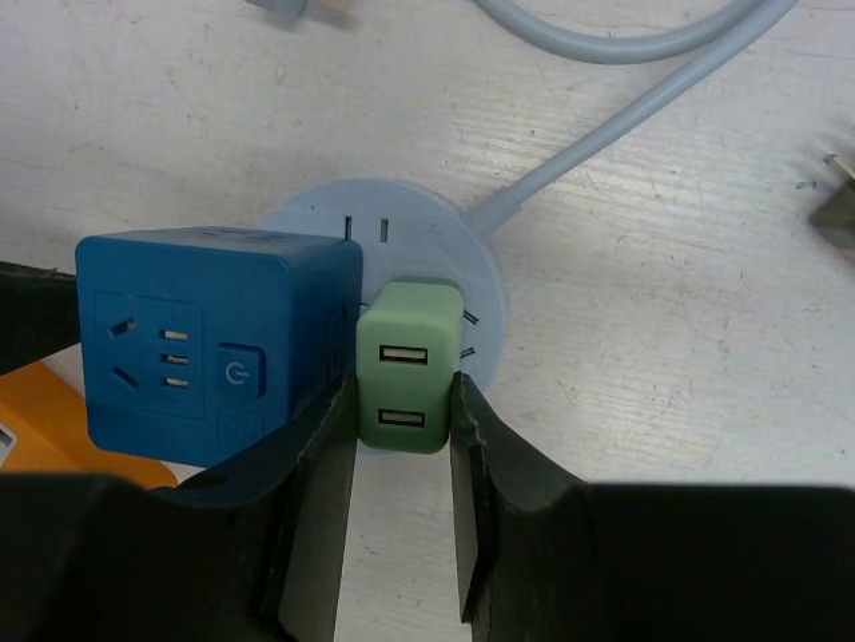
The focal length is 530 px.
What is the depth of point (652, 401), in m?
0.20
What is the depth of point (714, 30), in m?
0.17
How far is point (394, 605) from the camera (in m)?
0.24
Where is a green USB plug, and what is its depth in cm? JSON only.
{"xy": [410, 328], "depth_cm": 13.2}
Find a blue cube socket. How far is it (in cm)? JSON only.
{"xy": [215, 328], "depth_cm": 12.5}
